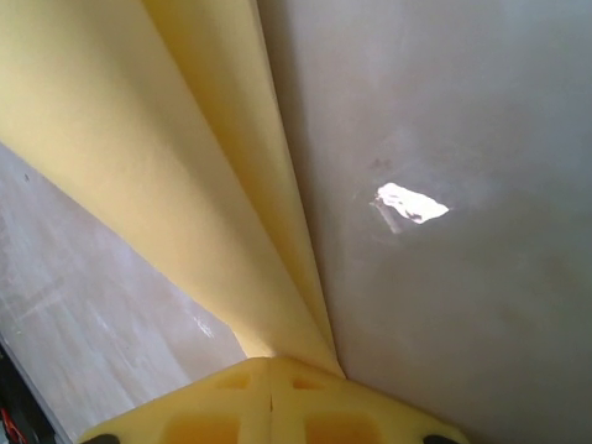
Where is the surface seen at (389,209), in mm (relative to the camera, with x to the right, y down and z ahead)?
(12, -2, 62)

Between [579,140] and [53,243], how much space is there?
0.165 metres

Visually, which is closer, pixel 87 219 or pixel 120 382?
pixel 87 219

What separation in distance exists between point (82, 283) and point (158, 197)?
0.103m

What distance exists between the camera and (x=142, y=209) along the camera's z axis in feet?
0.250

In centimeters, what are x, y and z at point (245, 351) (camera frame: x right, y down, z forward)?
(-1.0, 2.5, 9.5)

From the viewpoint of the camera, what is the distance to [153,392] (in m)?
0.145

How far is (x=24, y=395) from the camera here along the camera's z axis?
0.306 metres

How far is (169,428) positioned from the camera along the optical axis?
0.068 metres

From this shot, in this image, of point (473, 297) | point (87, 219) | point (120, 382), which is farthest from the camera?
point (120, 382)

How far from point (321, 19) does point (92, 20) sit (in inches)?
1.16

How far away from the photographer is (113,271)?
5.33 inches

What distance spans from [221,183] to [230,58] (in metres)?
0.018

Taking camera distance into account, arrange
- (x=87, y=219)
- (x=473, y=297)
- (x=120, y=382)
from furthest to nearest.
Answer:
(x=120, y=382) → (x=87, y=219) → (x=473, y=297)

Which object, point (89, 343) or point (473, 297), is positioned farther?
point (89, 343)

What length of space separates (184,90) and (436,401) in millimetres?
55

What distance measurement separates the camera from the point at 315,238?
2.89 inches

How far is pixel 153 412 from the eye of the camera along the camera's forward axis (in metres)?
0.070

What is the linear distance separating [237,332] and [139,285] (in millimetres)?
46

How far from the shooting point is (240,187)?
7.2cm

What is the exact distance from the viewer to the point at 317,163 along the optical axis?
6.8 centimetres

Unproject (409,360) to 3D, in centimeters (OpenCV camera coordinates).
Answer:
(1.6, 1.9, 6.9)

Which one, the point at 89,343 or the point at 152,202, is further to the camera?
the point at 89,343
